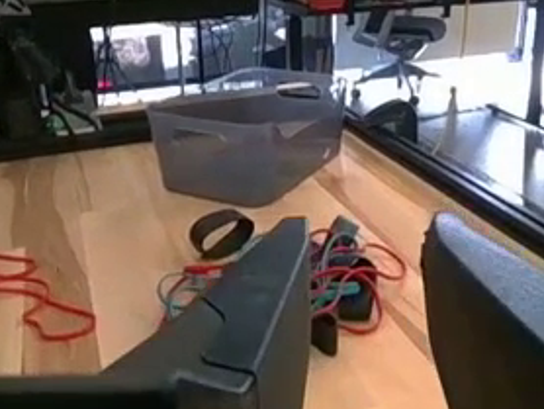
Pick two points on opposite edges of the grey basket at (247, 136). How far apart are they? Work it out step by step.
Actual span ≈ 19.6 cm
Edge pixels: (153, 137), (341, 137)
Span in pixels = 341 − 153 = 188 px
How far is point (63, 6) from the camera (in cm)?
98.6
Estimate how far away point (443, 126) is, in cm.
354.7
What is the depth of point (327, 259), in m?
0.434
